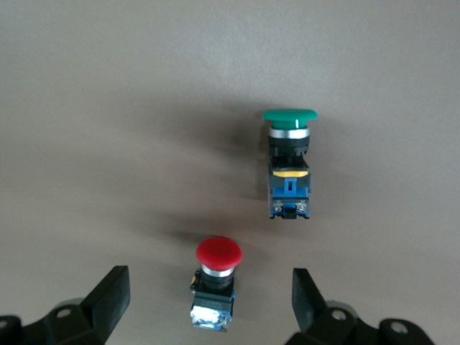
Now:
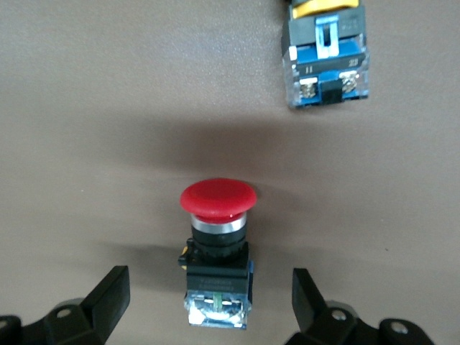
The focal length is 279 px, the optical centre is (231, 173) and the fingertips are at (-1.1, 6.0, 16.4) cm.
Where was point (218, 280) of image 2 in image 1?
[213, 302]
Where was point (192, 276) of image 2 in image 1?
[197, 298]
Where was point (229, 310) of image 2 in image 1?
[218, 319]
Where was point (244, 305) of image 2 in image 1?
[227, 318]
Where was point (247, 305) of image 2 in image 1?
[229, 318]
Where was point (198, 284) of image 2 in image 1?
[201, 303]
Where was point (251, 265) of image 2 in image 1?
[234, 293]
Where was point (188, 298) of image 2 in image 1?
[193, 310]
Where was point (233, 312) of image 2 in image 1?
[220, 321]
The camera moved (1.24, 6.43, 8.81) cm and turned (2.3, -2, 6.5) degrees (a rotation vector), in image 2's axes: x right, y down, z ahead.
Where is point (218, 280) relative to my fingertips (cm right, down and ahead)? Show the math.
Same point in image 1: (213, 302)
Lens distortion: small
With the camera's turn undone = (213, 302) rotated by (-2.3, 2, -6.5) degrees = (238, 316)
Disparity in y = 316 - 280 = 36 px
Pixels from centre = 316 - 173 = 143 px
Depth = (focal length * move down - pixels from centre * move ahead) / disparity = (279 * 6.43 - 143 * 8.81) / 36 = (1793.97 - 1259.83) / 36 = 534.14 / 36 = 14.8 cm
Right of the camera = (x - centre x) * depth / focal length = (218 - 231) * 14.8 / 279 = -0.7 cm
Down from the camera = (y - centre y) * depth / focal length = (280 - 173) * 14.8 / 279 = 5.7 cm
From the fingertips = (right, down, depth) - fingertips = (-0.7, 5.7, 14.8) - (-1.1, 6.0, 16.4) = (0.4, -0.3, -1.6) cm
Is that point where the fingertips would close? yes
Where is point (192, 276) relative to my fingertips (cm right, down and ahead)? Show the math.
Same point in image 1: (197, 298)
Lens distortion: small
With the camera's turn undone = (197, 298) rotated by (-2.3, 2, -6.5) degrees = (221, 314)
Disparity in y = 314 - 276 = 38 px
Pixels from centre = 314 - 173 = 141 px
Depth = (focal length * move down - pixels from centre * move ahead) / disparity = (279 * 6.43 - 141 * 8.81) / 38 = (1793.97 - 1242.21) / 38 = 551.76 / 38 = 14.5 cm
Right of the camera = (x - centre x) * depth / focal length = (192 - 231) * 14.5 / 279 = -2.0 cm
Down from the camera = (y - centre y) * depth / focal length = (276 - 173) * 14.5 / 279 = 5.4 cm
From the fingertips = (right, down, depth) - fingertips = (-2.0, 5.4, 14.5) - (-1.1, 6.0, 16.4) = (-0.9, -0.6, -1.9) cm
Is that point where the fingertips would close? yes
